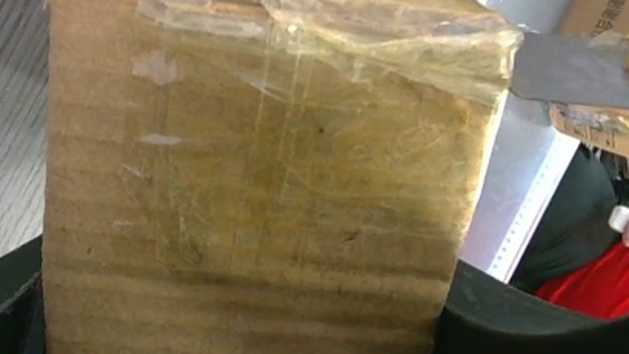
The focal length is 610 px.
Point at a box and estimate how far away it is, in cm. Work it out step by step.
Location: (276, 102)
Endpoints: (47, 209), (471, 214)
Apparent size = √((471 − 47)² + (214 − 209)²) = 424 px
Physical size ≈ 5.4 cm
Distance = focal length × physical size ÷ apparent size = 610 × 5.4 ÷ 424 = 7.8 cm
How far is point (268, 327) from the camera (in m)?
0.08
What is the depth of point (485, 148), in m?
0.07
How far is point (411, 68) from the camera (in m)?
0.07
